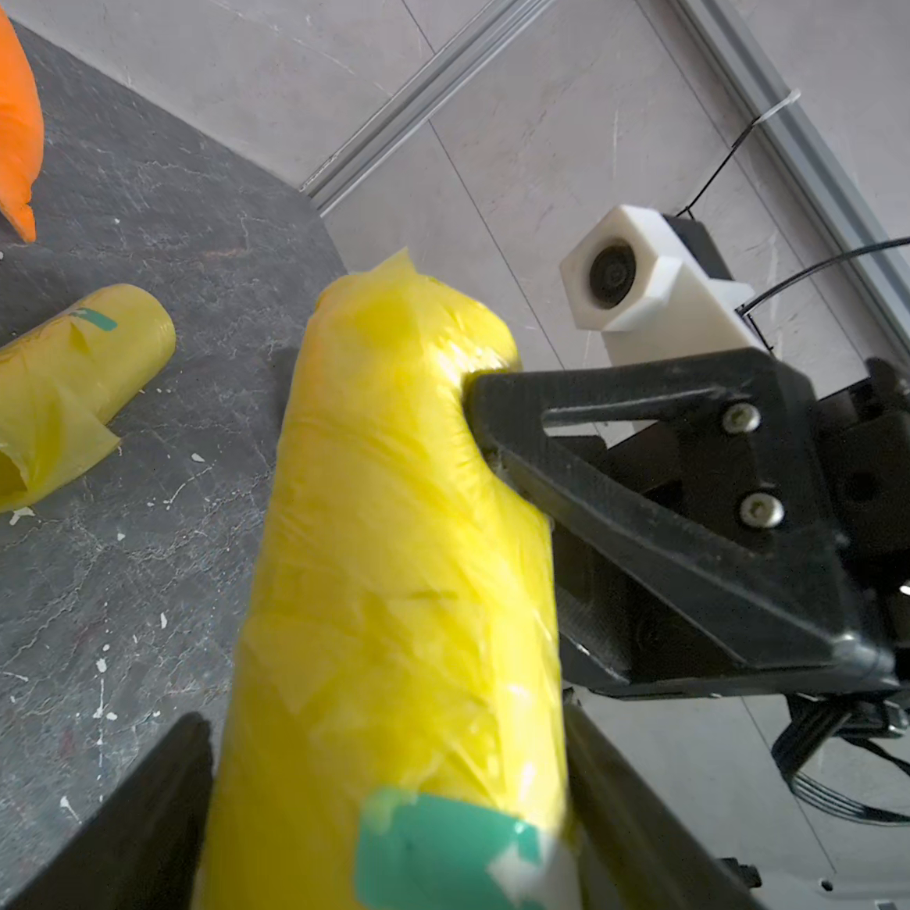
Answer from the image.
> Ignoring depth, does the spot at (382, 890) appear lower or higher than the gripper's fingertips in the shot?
Lower.
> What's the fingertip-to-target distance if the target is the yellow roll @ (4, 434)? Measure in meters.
0.177 metres.
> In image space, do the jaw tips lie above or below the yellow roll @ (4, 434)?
Below.
